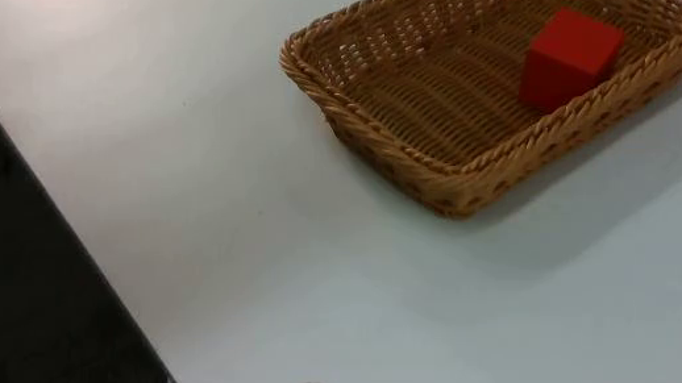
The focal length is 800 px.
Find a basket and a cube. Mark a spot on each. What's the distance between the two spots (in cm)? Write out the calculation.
Basket: at (411, 70), depth ≈ 60.5 cm
Cube: at (572, 55), depth ≈ 52.1 cm
Offset across the image ≈ 10.0 cm
Depth offset = 60.5 - 52.1 = 8.4 cm
Total distance = sqrt(offset across the image^2 + depth offset^2) = sqrt(10.0^2 + 8.4^2) = 13.1 cm
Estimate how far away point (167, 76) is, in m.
0.63
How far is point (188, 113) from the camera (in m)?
0.60
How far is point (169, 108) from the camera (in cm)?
60.2
